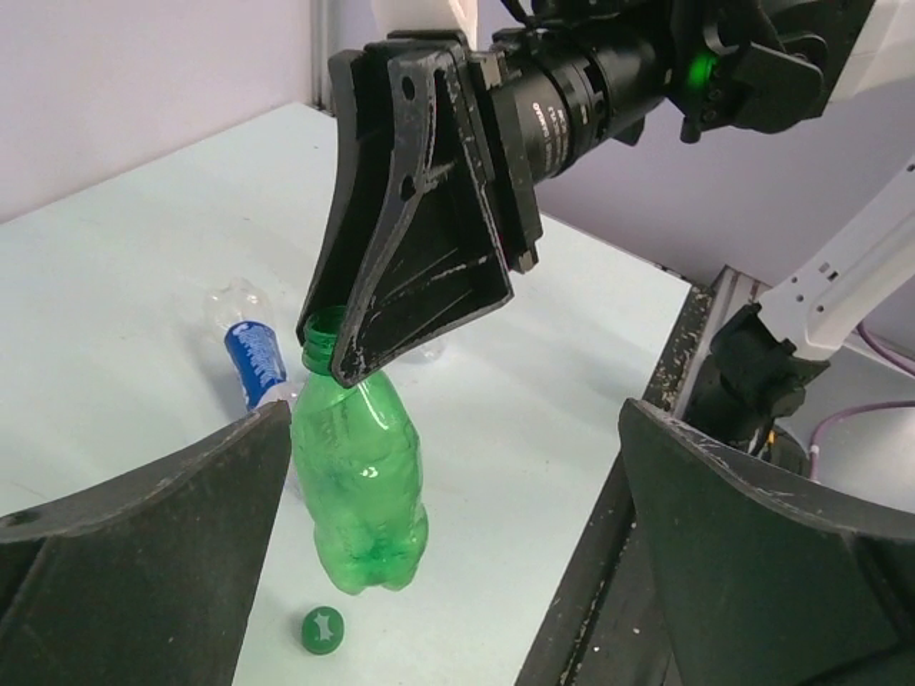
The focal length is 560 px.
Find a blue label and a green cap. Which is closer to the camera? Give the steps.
Blue label: at (252, 346), depth ≈ 48.0 cm
Green cap: at (322, 625), depth ≈ 39.3 cm
Depths: 39.3 < 48.0
Closer: green cap
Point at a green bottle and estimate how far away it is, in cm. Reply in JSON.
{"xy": [353, 435], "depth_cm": 23.6}
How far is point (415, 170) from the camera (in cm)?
20.0
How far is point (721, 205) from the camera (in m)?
0.760
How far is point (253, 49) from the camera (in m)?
0.810
